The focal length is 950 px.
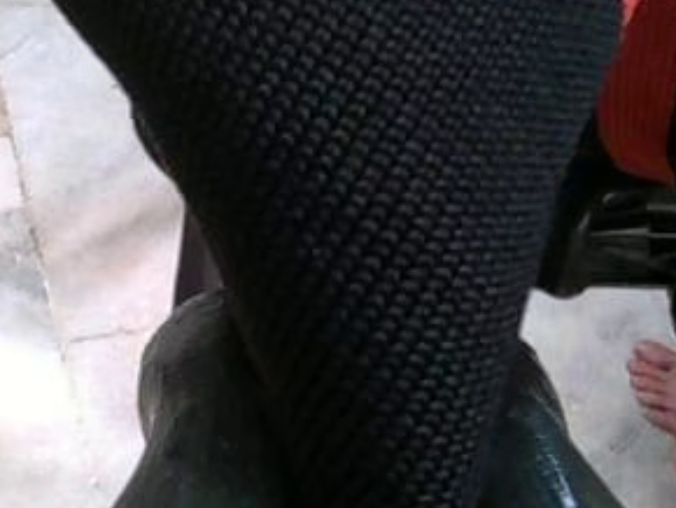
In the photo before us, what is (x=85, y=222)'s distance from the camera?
102.4cm

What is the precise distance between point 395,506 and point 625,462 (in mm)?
955

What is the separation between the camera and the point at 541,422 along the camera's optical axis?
0.07 meters

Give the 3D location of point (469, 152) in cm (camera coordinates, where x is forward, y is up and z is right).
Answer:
(5.9, 0.6, 0.8)

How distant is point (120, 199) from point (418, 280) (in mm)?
1018

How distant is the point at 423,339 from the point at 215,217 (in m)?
0.01

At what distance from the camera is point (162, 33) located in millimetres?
59

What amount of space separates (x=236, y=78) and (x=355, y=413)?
2.2cm

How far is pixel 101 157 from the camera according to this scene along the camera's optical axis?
1.07 metres

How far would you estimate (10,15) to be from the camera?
1.19m

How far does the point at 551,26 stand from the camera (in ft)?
0.21

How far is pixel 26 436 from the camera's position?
2.904 ft

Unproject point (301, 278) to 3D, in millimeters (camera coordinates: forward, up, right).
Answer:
(58, -2, -2)

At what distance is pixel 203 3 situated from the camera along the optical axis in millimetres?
58

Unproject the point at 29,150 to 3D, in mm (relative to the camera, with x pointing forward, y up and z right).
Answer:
(1070, 119, -356)

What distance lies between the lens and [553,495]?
0.06m
